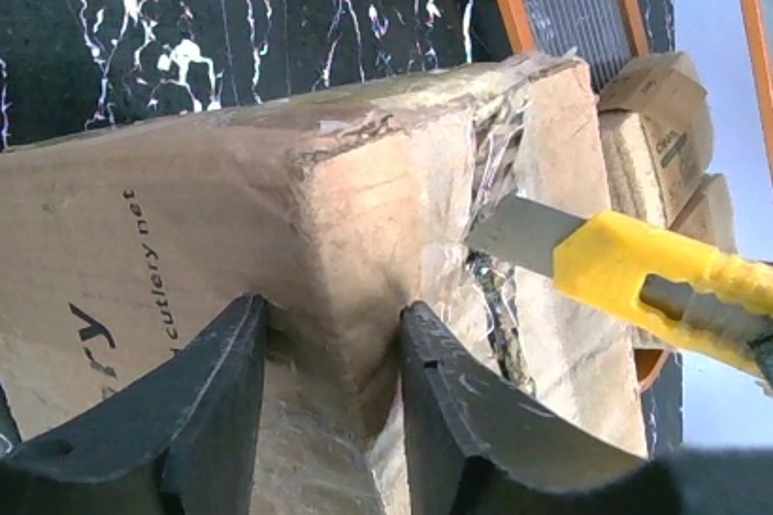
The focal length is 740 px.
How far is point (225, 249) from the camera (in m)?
0.145
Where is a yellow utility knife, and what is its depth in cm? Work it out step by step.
Position in the image: (709, 302)
Edges: (684, 347), (717, 251)
Apparent span = sqrt((717 - 684)^2 + (347 - 251)^2) = 102 px
Real span: about 2.0 cm
Depth = focal length * real span / apparent span = 740 * 2.0 / 102 = 14.5 cm
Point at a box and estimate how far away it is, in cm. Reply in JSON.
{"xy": [332, 202], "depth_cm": 12.7}
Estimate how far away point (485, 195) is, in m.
0.162
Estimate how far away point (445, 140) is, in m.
0.149
